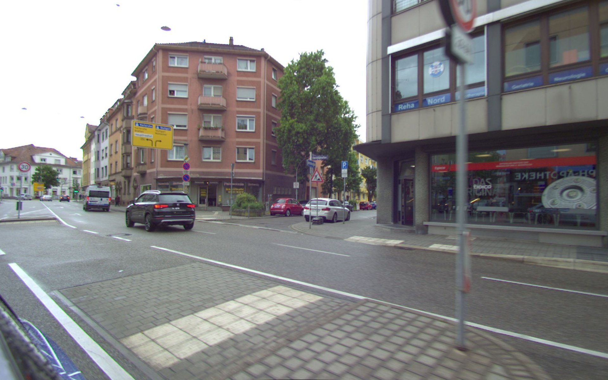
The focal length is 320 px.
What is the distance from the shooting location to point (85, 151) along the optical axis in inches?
3102

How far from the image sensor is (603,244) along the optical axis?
901 cm

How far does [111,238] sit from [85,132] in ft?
272

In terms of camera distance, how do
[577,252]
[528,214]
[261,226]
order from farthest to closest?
[261,226] → [528,214] → [577,252]

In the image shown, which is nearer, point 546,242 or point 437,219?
point 546,242

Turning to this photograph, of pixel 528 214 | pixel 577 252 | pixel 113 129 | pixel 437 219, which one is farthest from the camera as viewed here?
pixel 113 129

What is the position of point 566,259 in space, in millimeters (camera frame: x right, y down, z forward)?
(6936, 1779, 8211)

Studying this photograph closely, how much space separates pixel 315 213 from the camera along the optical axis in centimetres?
1836

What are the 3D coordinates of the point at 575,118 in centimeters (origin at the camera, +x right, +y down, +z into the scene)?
(741, -182, 848)

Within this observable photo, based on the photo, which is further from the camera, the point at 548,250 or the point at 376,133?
the point at 376,133

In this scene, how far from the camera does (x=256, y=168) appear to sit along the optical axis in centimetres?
3384

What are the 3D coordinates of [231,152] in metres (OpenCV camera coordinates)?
(-7.22, -3.76, 33.54)

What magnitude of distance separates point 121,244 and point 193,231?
2.42m

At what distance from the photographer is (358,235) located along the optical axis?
14.2 metres

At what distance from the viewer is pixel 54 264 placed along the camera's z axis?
792 centimetres

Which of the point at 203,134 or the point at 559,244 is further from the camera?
the point at 203,134

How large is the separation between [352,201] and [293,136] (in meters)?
37.1

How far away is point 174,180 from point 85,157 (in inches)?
2448

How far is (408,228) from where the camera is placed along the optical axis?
14.7m

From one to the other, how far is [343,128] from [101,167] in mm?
49992

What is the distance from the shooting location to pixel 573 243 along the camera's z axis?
9.42 metres

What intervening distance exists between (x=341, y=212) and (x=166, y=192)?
67.8ft

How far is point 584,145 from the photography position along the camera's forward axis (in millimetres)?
9387
